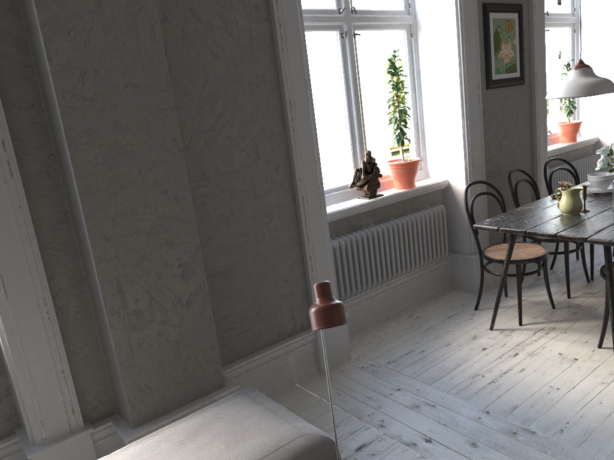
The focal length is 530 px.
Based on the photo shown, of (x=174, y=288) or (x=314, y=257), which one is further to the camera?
(x=314, y=257)

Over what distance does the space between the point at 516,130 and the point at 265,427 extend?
336cm

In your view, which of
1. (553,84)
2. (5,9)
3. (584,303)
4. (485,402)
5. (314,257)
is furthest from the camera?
(553,84)

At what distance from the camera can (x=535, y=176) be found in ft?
15.0

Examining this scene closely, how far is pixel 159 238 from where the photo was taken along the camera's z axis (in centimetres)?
233

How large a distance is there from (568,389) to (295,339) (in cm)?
148

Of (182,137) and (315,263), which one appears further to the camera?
(315,263)

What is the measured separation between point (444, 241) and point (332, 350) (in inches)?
55.2

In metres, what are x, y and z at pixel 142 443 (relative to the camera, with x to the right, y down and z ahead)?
(-0.68, 0.77, 1.92)

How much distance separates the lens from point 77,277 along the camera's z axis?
2317mm

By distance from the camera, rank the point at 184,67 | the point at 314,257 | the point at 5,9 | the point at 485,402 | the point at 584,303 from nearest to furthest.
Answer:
the point at 5,9 → the point at 184,67 → the point at 485,402 → the point at 314,257 → the point at 584,303

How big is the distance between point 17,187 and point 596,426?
271 cm

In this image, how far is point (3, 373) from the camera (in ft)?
7.77

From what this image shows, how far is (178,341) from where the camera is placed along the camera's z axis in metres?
2.44

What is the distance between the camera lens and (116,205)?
2.19 metres

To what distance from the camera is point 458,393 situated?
2.84m

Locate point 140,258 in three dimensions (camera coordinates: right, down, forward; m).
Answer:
(-0.81, 0.12, 2.28)

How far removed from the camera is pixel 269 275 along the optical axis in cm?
296

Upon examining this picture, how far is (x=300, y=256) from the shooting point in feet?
10.1

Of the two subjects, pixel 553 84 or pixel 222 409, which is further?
pixel 553 84

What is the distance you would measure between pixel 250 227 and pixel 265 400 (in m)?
1.00

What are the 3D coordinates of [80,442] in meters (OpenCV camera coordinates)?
(-1.10, 0.94, 2.34)

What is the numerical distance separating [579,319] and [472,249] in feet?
3.01
